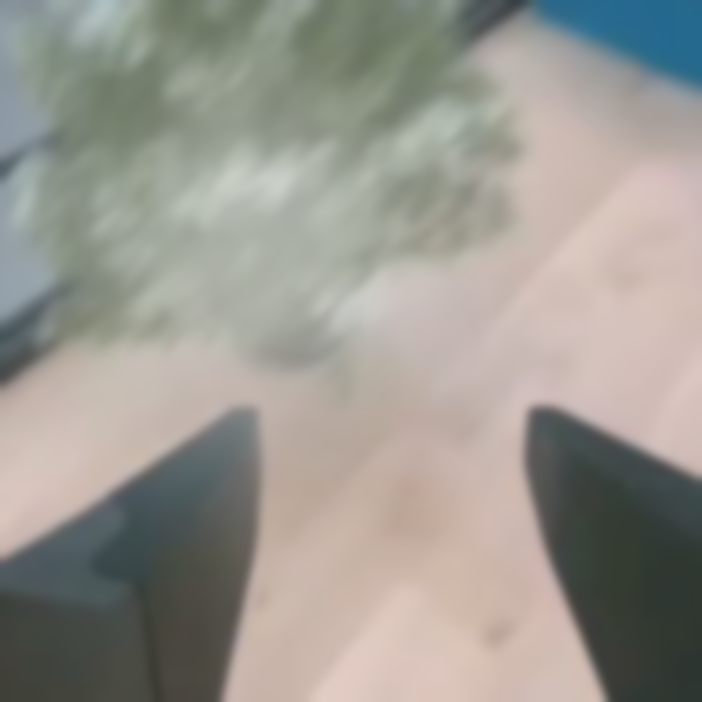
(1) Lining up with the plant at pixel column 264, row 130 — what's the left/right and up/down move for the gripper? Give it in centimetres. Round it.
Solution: 3 left, 4 up
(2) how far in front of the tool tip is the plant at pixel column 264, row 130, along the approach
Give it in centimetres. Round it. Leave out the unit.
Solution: 12
